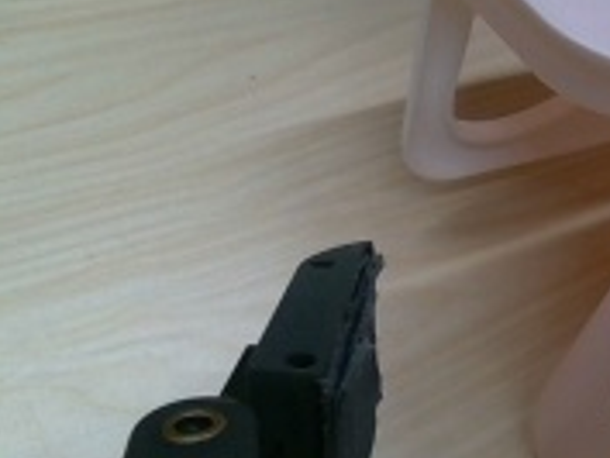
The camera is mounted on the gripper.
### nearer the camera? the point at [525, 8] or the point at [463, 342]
The point at [525, 8], I think.

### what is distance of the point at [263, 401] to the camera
Around 77 mm.

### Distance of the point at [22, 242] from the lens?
Its depth is about 254 mm.

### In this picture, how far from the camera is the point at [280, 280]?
Depth: 249 mm.

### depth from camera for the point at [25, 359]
Looks like 230 mm.

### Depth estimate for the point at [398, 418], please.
Its depth is about 222 mm.

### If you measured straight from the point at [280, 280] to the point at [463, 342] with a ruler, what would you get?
My estimate is 63 mm.

